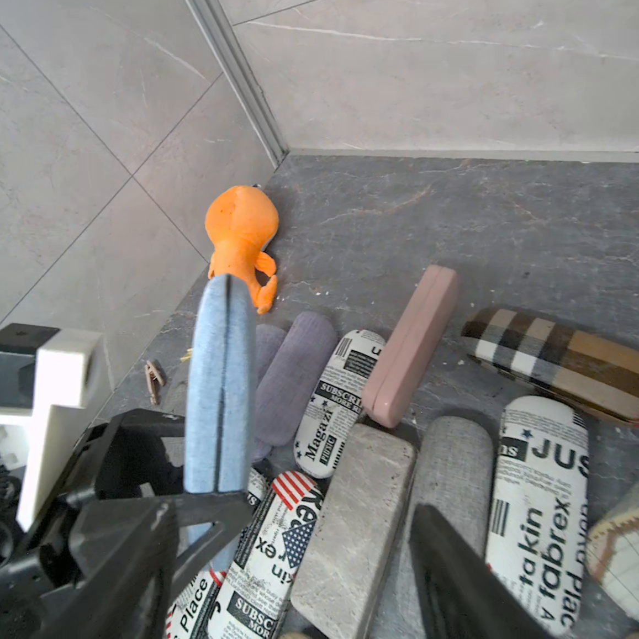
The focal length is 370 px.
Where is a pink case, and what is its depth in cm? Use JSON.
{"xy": [396, 375], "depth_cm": 34.7}
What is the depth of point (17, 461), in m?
0.173
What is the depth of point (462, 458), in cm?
31.8
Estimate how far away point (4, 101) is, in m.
0.493
